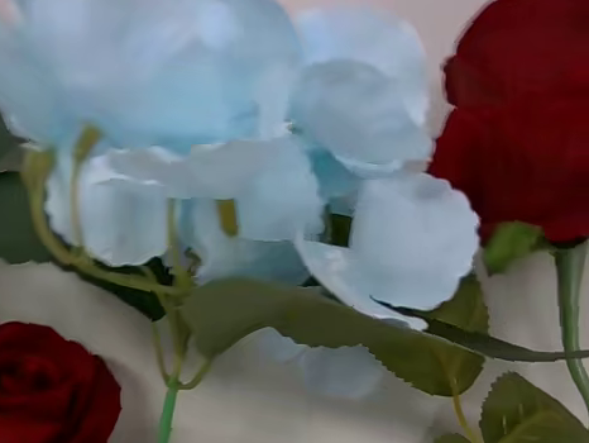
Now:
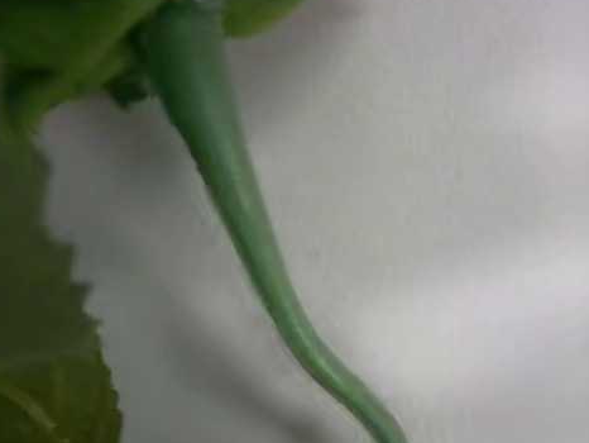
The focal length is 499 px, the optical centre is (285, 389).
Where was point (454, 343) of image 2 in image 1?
out of view
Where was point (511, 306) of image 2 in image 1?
out of view
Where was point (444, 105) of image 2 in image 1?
out of view
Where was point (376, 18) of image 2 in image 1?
out of view
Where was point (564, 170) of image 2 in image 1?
out of view
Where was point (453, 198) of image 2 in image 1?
out of view
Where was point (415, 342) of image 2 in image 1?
out of view
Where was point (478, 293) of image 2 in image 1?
out of view
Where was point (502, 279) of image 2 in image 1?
out of view
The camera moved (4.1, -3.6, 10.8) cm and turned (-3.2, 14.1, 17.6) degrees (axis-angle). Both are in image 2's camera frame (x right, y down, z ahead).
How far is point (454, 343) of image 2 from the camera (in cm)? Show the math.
Same point in image 1: out of view, so can't triangulate
Depth by eye ≈ 8.0 cm
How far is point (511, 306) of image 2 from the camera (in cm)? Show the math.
Same point in image 1: out of view, so can't triangulate
Depth by eye ≈ 7.9 cm
